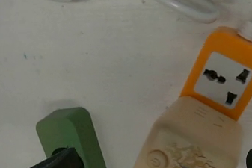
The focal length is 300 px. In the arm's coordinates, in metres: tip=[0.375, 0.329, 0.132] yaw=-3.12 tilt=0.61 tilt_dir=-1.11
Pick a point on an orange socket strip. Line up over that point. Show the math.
Orange socket strip: at (226, 79)
Spot straight below the gripper: (176, 135)
Offset right in the picture ≈ 0.023 m
Offset up in the picture ≈ 0.024 m
Picture right, in the arm's axes = (cos(yaw), sin(yaw)) = (cos(-3.12), sin(-3.12)) = (-1.000, -0.022)
Picture up, in the arm's axes = (-sin(yaw), cos(yaw)) = (0.022, -1.000)
Move = offset right × picture right + offset up × picture up = 0.023 × (-1.000, -0.022) + 0.024 × (0.022, -1.000) = (-0.022, -0.025) m
New position = tip + move = (0.375, 0.329) + (-0.022, -0.025) = (0.353, 0.304) m
Length of the move = √((-0.022)² + (-0.025)²) = 0.033 m
Lined up before moving (within 0.02 m)? 0.033 ≥ 0.02, so no
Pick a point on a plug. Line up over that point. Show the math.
Plug: at (187, 165)
Spot straight below the gripper: (176, 135)
Offset right in the picture ≈ 0.008 m
Offset up in the picture ≈ -0.019 m
Picture right, in the arm's axes = (cos(yaw), sin(yaw)) = (cos(-3.12), sin(-3.12)) = (-1.000, -0.022)
Picture up, in the arm's axes = (-sin(yaw), cos(yaw)) = (0.022, -1.000)
Move = offset right × picture right + offset up × picture up = 0.008 × (-1.000, -0.022) + (-0.019) × (0.022, -1.000) = (-0.008, 0.019) m
New position = tip + move = (0.375, 0.329) + (-0.008, 0.019) = (0.367, 0.348) m
Length of the move = √((-0.008)² + 0.019²) = 0.021 m
Lined up before moving (within 0.02 m)? 0.021 ≥ 0.02, so no
